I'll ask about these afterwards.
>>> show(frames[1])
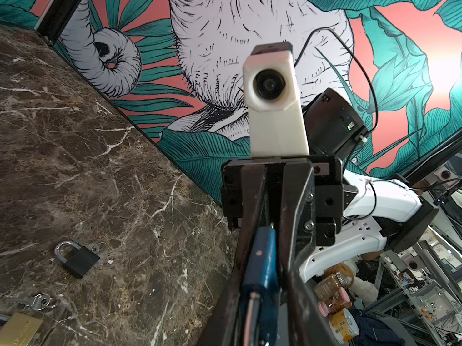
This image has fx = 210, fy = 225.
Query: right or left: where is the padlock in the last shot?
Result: left
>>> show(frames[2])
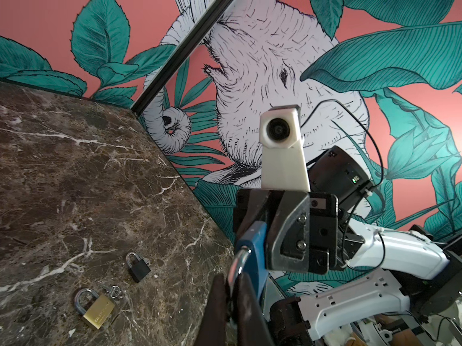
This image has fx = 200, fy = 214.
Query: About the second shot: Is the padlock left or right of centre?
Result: left
